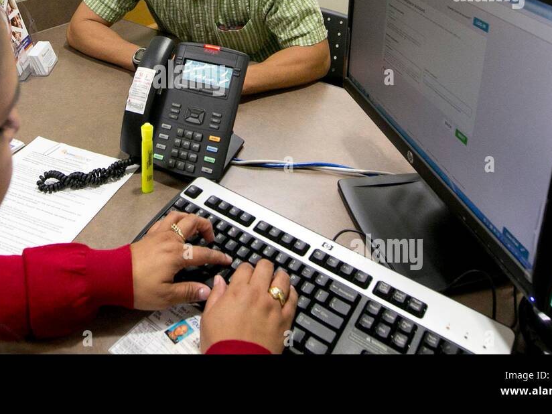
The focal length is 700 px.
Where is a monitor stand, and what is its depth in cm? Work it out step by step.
Location: (417, 225)
Edge pixels: (340, 180), (501, 283)
Size in the image = √((501 - 340)² + (283 - 180)²) = 191 px
Actual size ≈ 19.5 cm
Distance = focal length · actual size / size in the image = 700 · 19.5 / 191 = 71.5 cm
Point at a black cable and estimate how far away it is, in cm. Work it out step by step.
Location: (83, 177)
Edge pixels: (37, 186), (136, 163)
Size in the image = √((136 - 37)² + (186 - 163)²) = 102 px
Actual size ≈ 11.7 cm
Distance = focal length · actual size / size in the image = 700 · 11.7 / 102 = 80.3 cm
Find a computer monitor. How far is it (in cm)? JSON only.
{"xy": [472, 102], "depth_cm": 60.9}
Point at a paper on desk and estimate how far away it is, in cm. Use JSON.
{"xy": [46, 210], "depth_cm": 76.2}
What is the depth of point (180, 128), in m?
0.826
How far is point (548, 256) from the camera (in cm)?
52.5
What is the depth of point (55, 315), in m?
0.607
